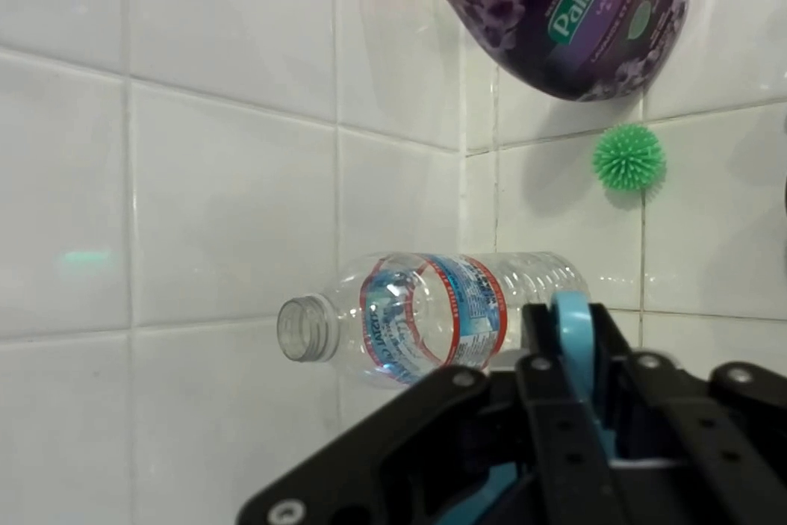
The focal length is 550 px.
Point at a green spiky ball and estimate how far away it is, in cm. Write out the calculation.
Location: (629, 157)
Endpoints: (592, 159), (665, 159)
Size in pixels = 665 - 592 = 73 px
Physical size ≈ 4.0 cm
Depth = focal length × physical size / size in pixels = 550 × 4.0 / 73 = 30.1 cm
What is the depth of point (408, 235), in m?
0.377
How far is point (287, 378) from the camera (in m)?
0.312
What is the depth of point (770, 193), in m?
0.283
